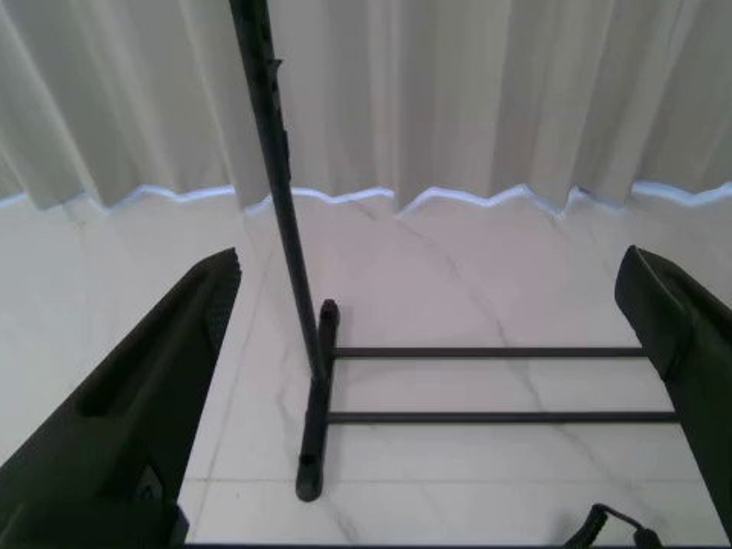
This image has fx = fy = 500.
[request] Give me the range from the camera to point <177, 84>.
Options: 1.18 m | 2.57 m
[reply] 1.18 m
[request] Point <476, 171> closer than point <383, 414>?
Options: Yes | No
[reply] No
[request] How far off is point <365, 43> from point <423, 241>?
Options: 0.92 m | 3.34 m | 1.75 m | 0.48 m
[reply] 0.48 m
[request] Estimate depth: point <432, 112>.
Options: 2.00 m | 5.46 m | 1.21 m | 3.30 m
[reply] 1.21 m
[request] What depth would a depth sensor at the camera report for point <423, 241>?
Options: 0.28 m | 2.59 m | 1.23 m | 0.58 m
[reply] 1.23 m
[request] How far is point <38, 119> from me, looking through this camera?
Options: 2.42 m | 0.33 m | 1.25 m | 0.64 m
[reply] 1.25 m
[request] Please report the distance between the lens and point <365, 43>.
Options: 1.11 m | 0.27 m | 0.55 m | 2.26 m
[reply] 1.11 m
